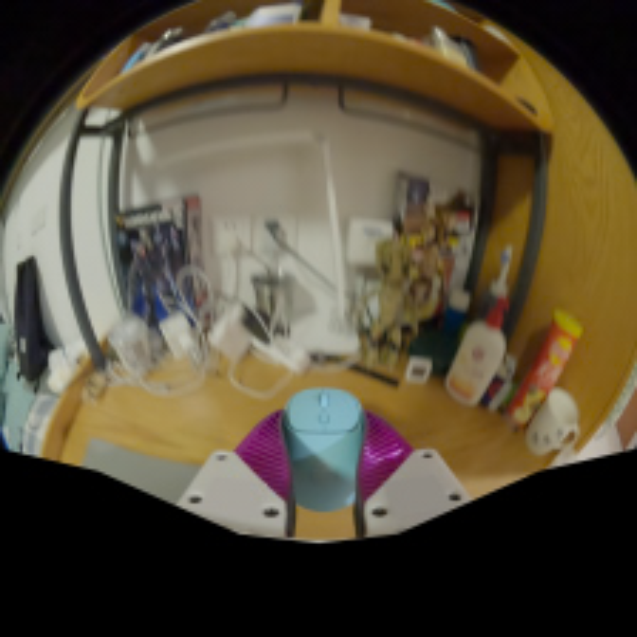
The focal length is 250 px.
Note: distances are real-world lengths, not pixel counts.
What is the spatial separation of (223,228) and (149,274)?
0.617ft

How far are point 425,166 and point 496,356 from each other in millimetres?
420

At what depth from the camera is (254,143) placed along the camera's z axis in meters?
0.393

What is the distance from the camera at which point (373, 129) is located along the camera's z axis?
0.395 metres

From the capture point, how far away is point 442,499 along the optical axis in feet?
0.197

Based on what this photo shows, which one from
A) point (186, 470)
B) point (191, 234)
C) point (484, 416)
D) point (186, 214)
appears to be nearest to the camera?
point (186, 470)

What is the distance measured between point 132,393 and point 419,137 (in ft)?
2.560

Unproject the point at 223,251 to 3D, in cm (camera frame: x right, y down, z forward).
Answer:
(-20.7, -14.3, 49.8)

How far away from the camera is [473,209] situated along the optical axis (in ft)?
1.401

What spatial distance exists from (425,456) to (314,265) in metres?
0.487

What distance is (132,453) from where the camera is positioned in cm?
24.1

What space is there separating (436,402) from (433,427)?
0.202 feet

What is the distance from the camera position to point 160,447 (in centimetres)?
26.8

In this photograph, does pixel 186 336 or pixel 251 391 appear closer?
pixel 251 391

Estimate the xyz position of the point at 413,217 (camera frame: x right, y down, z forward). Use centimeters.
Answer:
(18.6, -19.7, 43.7)

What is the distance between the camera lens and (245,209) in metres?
0.465

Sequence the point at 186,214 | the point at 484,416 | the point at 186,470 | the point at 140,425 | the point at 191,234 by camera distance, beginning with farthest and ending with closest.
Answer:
the point at 191,234, the point at 186,214, the point at 484,416, the point at 140,425, the point at 186,470

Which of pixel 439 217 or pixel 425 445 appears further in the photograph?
pixel 439 217

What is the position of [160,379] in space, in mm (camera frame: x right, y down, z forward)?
(-298, 117, 389)

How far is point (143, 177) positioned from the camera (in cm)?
38.6

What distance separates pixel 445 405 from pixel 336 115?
23.32 inches

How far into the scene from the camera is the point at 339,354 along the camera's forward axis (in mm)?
483

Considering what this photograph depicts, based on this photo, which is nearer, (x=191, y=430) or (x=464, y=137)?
(x=191, y=430)
